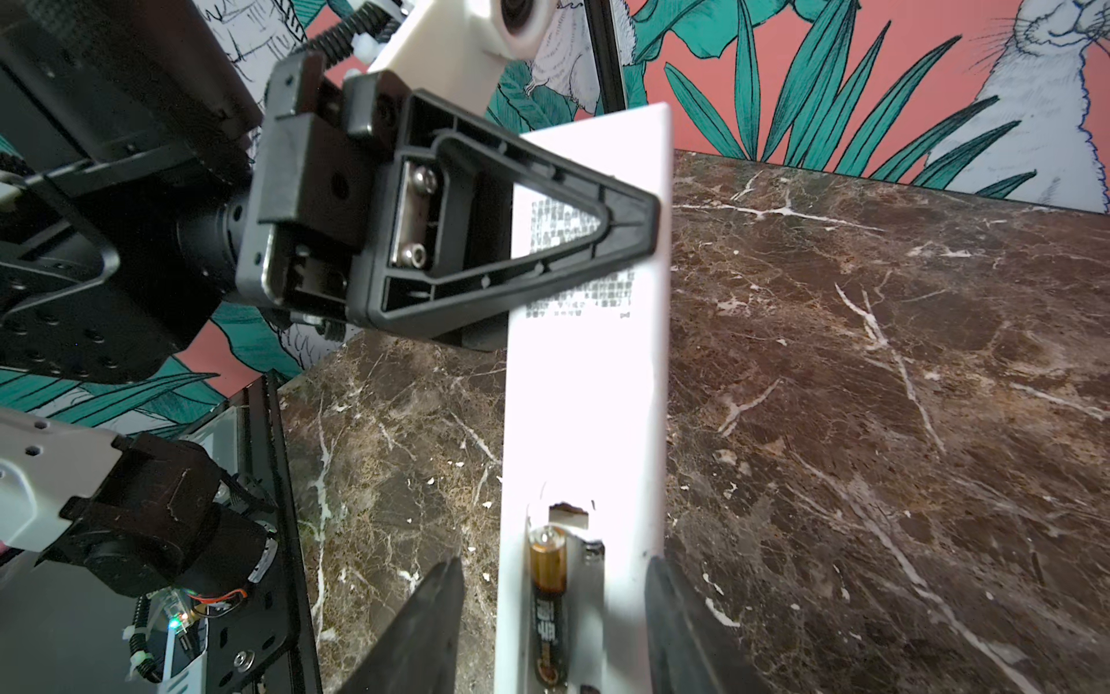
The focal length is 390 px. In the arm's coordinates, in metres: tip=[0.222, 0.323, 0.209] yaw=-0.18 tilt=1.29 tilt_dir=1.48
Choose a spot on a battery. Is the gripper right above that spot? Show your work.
Battery: at (545, 538)
Where the gripper would land: (565, 606)
Offset right in the picture ~ -0.002 m
Offset up in the picture ~ 0.013 m
Picture right, in the arm's axes = (cos(yaw), sin(yaw)) = (cos(-0.18), sin(-0.18)) = (0.984, -0.179)
Picture up, in the arm's axes = (-sin(yaw), cos(yaw)) = (0.179, 0.984)
Move = offset right * picture right + offset up * picture up = -0.002 * (0.984, -0.179) + 0.013 * (0.179, 0.984) = (0.000, 0.013) m
New position = tip + move = (0.222, 0.323) + (0.000, 0.013) = (0.222, 0.336) m
Length of the move = sqrt(0.000**2 + 0.013**2) = 0.013 m
Lined up (within 0.02 m)? 0.013 < 0.02, so yes
